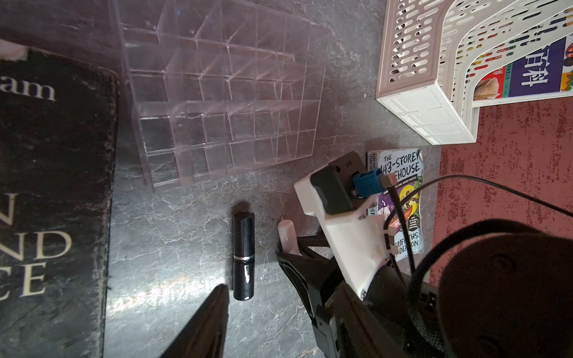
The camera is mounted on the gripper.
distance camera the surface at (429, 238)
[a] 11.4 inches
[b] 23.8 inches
b
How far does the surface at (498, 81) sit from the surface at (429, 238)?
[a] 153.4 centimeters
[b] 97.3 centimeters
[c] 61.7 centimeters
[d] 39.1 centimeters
d
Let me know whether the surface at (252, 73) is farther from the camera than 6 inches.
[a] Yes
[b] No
a
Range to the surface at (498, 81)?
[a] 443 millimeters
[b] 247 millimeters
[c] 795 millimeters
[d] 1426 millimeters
a
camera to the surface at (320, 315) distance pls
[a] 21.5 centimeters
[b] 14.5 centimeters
b
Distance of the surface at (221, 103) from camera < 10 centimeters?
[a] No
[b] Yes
a
